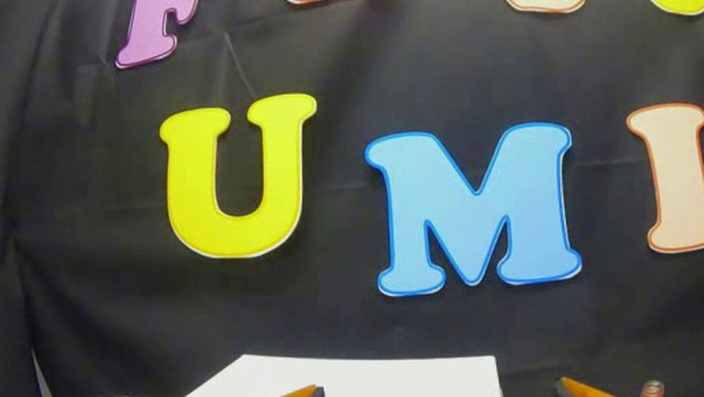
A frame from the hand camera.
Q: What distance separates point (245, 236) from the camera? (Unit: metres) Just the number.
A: 0.726
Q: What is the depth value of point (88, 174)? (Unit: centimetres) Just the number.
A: 78.0
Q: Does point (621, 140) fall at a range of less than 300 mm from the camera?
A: no
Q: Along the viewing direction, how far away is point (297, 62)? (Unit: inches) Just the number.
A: 29.2
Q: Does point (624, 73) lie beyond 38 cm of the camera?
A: yes
